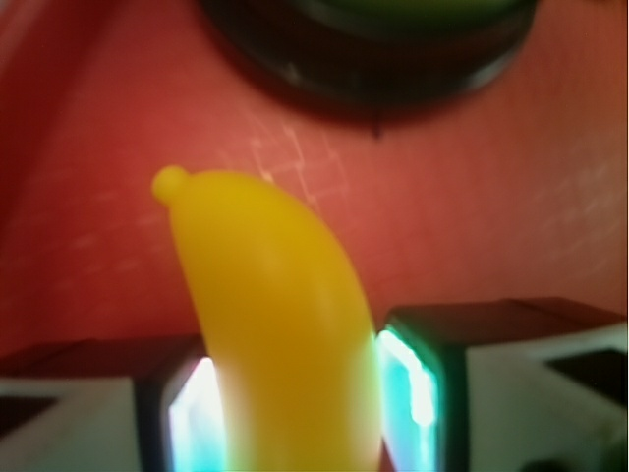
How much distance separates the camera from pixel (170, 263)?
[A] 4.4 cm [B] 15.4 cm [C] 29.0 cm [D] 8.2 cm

D

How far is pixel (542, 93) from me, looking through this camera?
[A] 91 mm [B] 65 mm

A

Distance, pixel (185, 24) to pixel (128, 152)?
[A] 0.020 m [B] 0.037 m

B

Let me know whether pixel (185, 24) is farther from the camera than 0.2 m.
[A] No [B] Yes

A

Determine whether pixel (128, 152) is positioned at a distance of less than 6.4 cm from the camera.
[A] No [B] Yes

A

